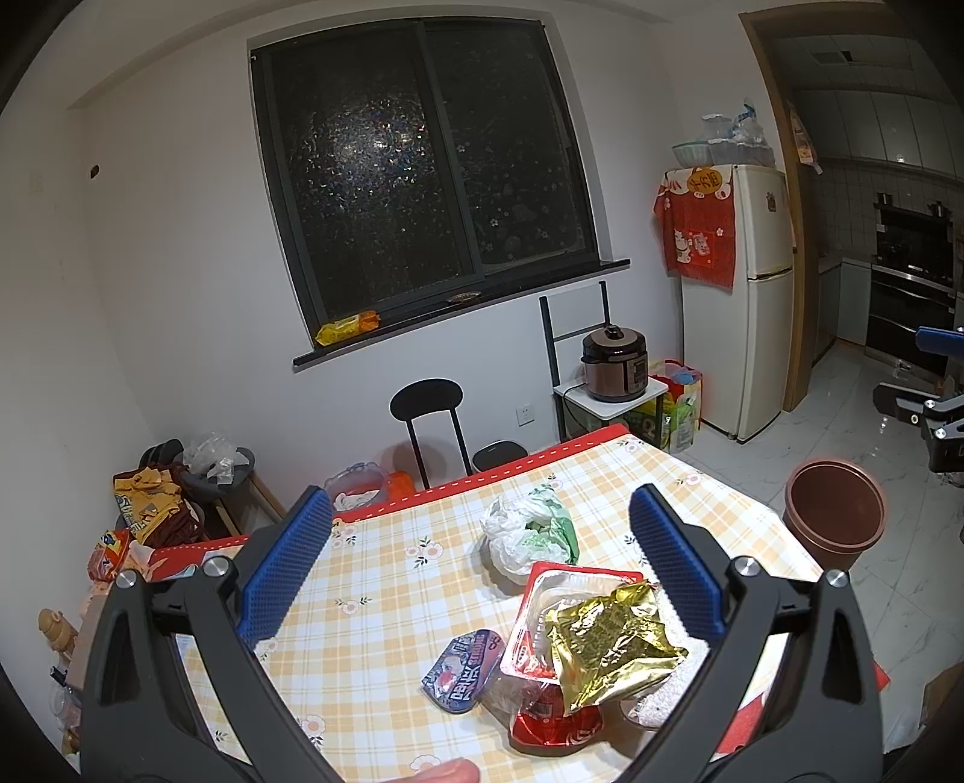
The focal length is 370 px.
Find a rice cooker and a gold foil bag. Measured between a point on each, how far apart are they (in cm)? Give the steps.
Rice cooker: at (614, 355), depth ≈ 136.6 cm
Gold foil bag: at (610, 645), depth ≈ 25.6 cm
Gap in the image plane ≈ 52.7 cm
Depth gap = 136.6 - 25.6 = 111.0 cm
Straight-line distance = sqrt(gap in the image plane^2 + depth gap^2) = sqrt(52.7^2 + 111.0^2) = 122.9 cm
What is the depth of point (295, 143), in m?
1.095
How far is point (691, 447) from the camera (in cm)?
170.0
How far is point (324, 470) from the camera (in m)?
1.443
